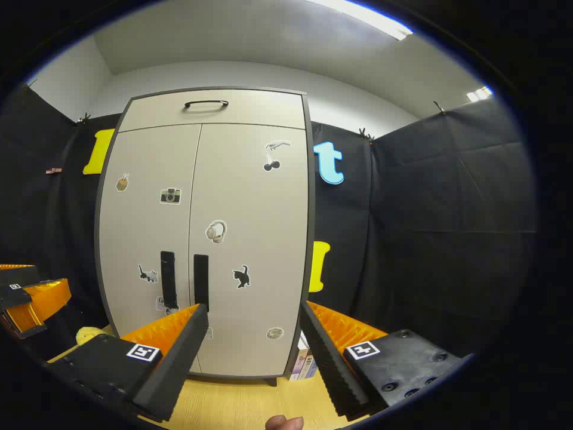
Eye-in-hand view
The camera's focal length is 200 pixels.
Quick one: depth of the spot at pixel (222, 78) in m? 0.898
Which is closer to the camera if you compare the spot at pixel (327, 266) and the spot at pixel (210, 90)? spot at pixel (210, 90)
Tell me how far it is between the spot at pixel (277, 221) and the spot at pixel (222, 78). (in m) 1.205
